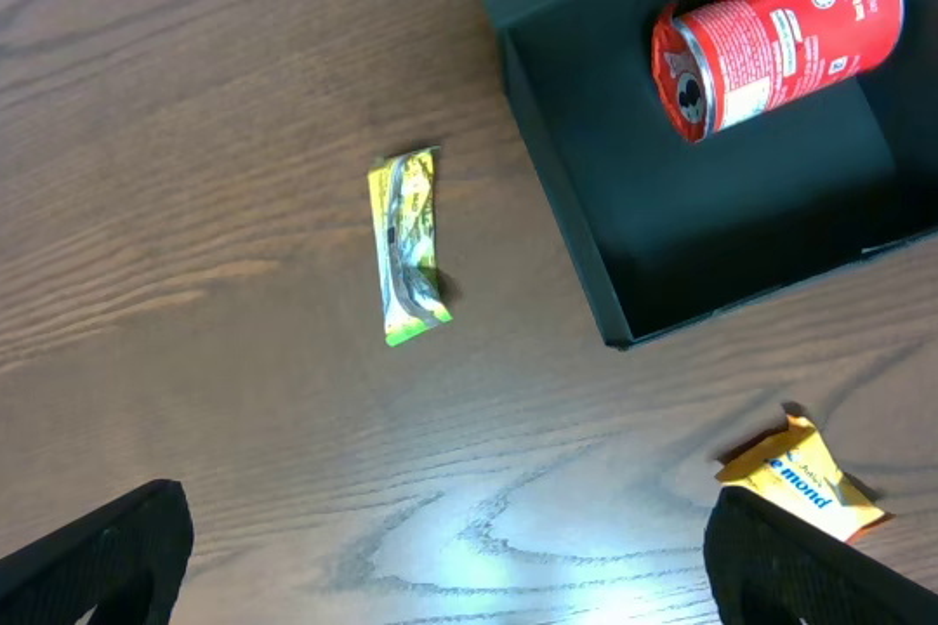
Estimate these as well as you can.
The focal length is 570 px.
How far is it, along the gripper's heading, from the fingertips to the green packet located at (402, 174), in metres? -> 0.281 m
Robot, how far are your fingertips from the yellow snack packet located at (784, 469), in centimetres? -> 29.5 cm
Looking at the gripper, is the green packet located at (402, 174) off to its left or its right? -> Left
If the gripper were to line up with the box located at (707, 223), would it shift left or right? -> Right
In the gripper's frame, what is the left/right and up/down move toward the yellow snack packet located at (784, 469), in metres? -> 0.191 m to the right, 0.145 m down
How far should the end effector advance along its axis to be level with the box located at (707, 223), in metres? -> 0.266 m
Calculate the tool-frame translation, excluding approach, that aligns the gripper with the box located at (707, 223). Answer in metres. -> 0.163 m to the right, 0.031 m down
